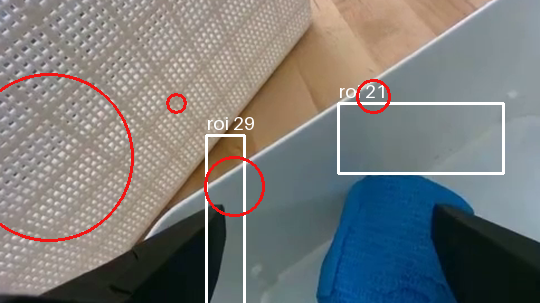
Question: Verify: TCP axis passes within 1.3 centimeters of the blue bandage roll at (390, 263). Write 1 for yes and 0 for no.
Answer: 0

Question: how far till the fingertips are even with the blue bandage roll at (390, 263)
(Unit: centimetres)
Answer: 0.7

